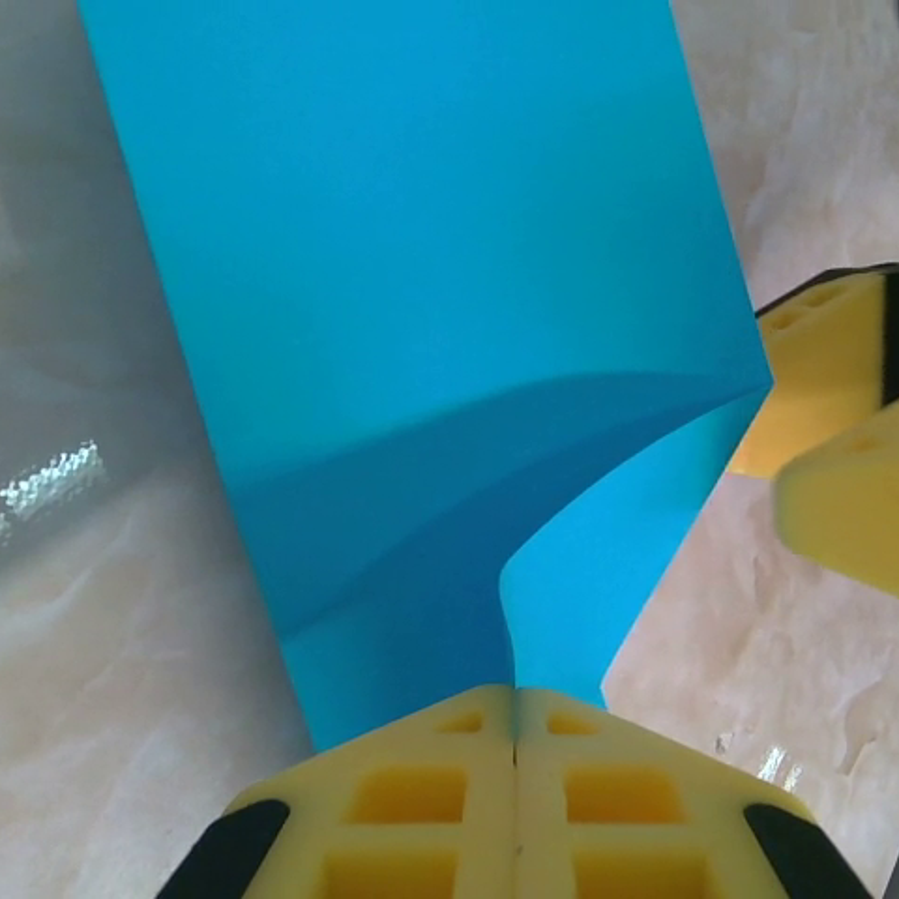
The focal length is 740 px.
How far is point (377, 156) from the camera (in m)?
0.11
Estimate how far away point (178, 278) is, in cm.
10.9
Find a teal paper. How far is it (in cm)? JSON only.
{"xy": [437, 220], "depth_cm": 11.7}
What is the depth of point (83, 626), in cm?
12.1
